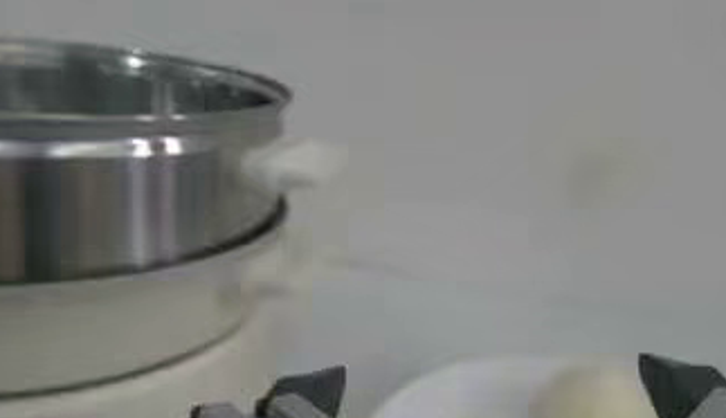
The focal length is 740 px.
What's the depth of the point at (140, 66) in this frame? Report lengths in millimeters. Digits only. 523
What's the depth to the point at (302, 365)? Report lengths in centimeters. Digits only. 57.3
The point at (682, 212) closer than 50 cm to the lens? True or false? false
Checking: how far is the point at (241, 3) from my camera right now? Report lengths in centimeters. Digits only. 77.5
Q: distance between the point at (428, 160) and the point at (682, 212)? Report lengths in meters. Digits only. 0.260
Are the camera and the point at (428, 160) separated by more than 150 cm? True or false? false
